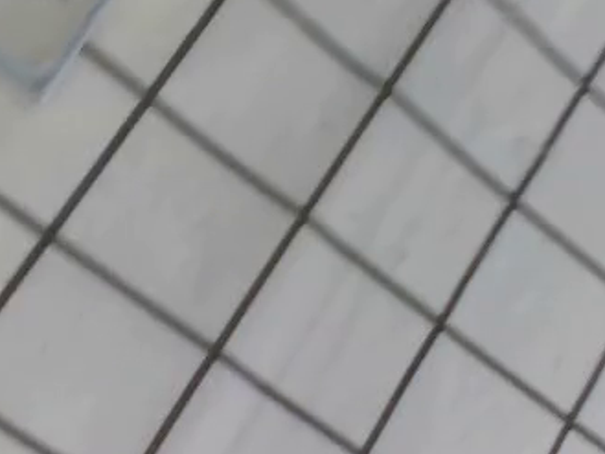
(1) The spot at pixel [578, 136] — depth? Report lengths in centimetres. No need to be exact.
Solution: 31 centimetres
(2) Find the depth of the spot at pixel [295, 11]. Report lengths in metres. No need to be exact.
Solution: 0.29 metres
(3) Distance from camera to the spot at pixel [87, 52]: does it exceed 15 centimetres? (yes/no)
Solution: yes
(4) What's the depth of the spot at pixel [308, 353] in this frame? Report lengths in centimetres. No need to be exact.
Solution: 29 centimetres
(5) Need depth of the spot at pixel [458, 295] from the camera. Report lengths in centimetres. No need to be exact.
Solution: 30 centimetres
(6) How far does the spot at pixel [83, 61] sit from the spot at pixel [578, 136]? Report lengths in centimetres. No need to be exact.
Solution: 14 centimetres
